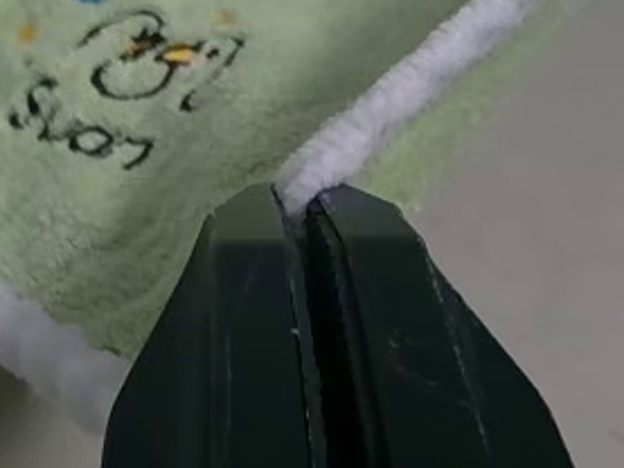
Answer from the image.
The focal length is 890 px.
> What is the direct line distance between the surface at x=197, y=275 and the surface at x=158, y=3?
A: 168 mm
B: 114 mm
B: 114 mm
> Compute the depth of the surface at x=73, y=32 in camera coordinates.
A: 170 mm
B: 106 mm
A: 170 mm
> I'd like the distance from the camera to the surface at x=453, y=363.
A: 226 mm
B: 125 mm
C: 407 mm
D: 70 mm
D: 70 mm
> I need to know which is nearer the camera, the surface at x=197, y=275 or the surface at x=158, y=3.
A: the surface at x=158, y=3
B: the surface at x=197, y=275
B: the surface at x=197, y=275
